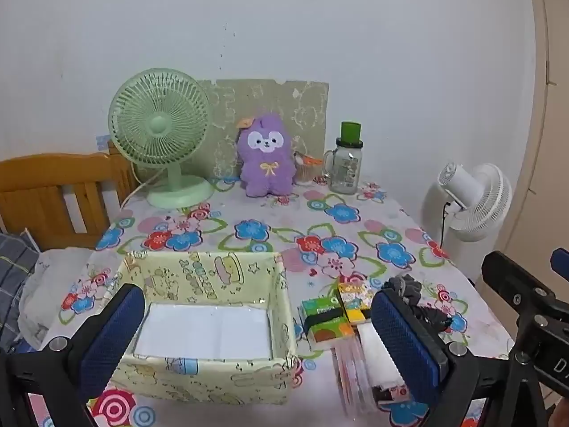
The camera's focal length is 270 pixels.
Q1. Which direction, left or right from the camera's perspective, does the purple plush travel if someone pushes it directly away from the green desk fan?
A1. right

Q2. If the robot finishes with the green desk fan and moves on to the purple plush, is its sideways motion in the image to the right or left?
A2. right

